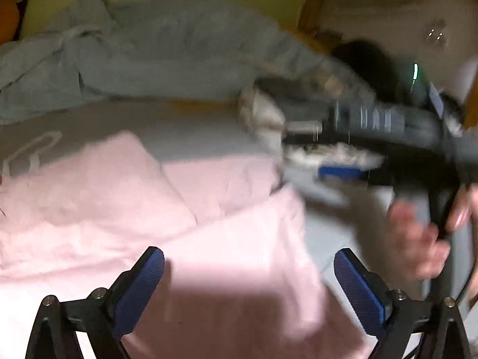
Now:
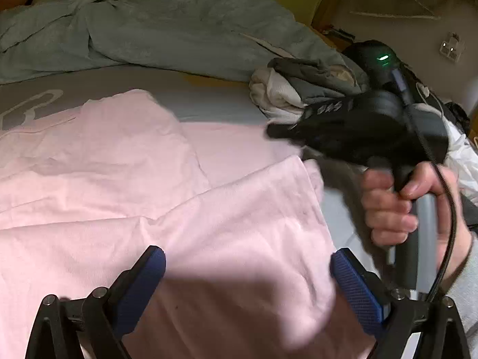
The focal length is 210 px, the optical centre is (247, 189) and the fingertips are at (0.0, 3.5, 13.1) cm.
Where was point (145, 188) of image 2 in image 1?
[144, 229]
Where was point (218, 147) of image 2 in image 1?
[203, 184]
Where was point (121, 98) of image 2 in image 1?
[113, 141]
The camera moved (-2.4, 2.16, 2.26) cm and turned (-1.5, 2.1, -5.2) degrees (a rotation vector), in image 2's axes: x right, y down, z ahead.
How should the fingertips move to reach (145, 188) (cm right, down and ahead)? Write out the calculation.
In image 1: (144, 229)
Lens distortion: too large to triangulate
Depth ≈ 13.4 cm
Right of the camera ≈ -7.0 cm
Down from the camera ≈ 0.0 cm
Offset = (right, down, depth) - fingertips = (-7.0, 0.0, 13.4) - (0.0, 3.5, 13.1) = (-7.0, -3.5, 0.3) cm
Between the fingers? no
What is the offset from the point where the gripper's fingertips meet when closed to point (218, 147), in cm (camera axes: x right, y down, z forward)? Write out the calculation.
In image 1: (203, 184)
Lens distortion: small
Without the rotation = (203, 184) rotated by (1.5, -2.1, 5.2) degrees = (196, 174)
Shift in y = 174 - 147 = 27 px
Pixels from centre = 174 - 189 = -15 px
Depth = (focal length × move down - pixels from centre × move ahead) / shift = (210 × 2.16 - (-15) × 2.26) / 27 = (453.6 - (-33.9)) / 27 = 487.5 / 27 = 18.1 cm
Right of the camera = (x - centre x) × depth / focal length = (218 - 247) × 18.1 / 210 = -2.5 cm
Down from the camera = (y - centre y) × depth / focal length = (147 - 189) × 18.1 / 210 = -3.6 cm
Offset = (right, down, depth) - fingertips = (-2.5, -3.6, 18.1) - (0.0, 3.5, 13.1) = (-2.5, -7.1, 5.0) cm
Between the fingers? no
